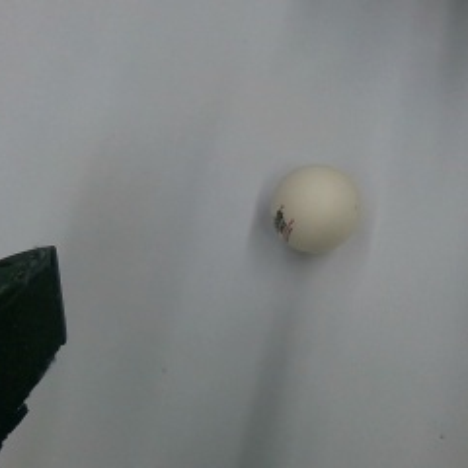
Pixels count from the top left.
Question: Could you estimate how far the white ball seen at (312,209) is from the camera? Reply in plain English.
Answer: The z-distance from the camera to the white ball seen at (312,209) is 0.182m.

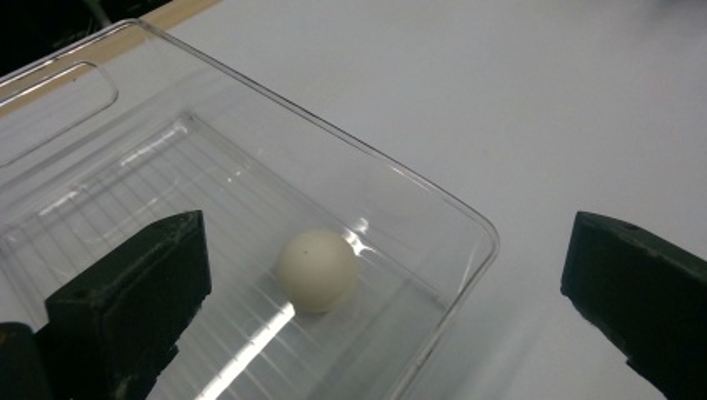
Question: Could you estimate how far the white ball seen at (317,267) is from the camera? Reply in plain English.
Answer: The z-distance from the camera to the white ball seen at (317,267) is 0.176m.

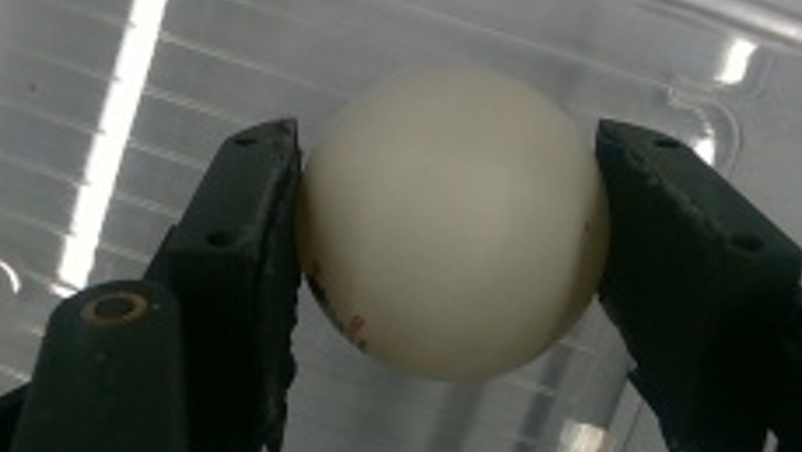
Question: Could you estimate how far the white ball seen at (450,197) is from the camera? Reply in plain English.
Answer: The z-distance from the camera to the white ball seen at (450,197) is 0.079m.

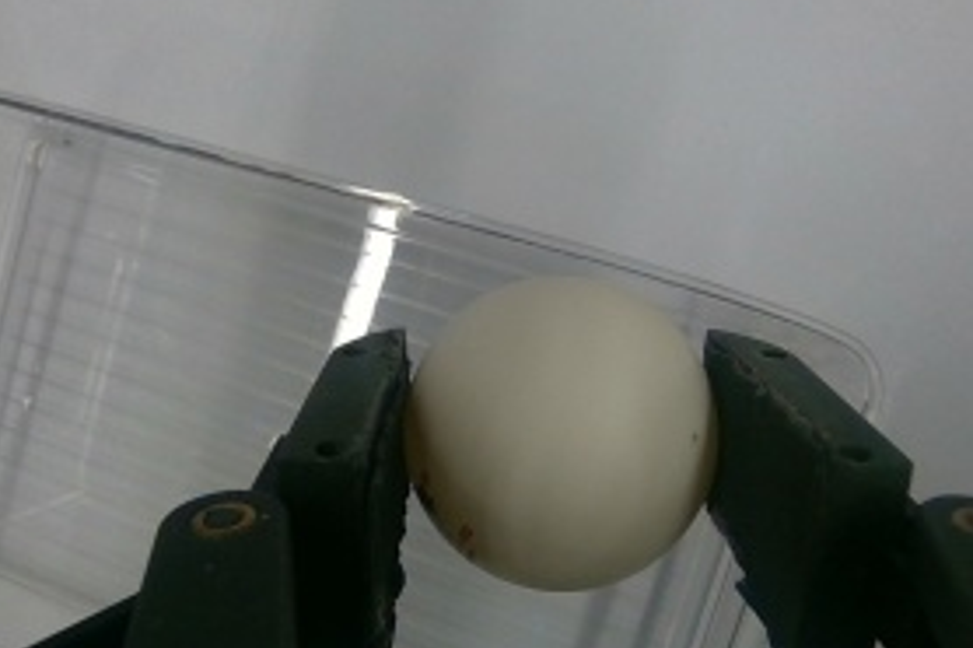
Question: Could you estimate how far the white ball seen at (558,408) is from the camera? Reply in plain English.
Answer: The z-distance from the camera to the white ball seen at (558,408) is 0.079m.

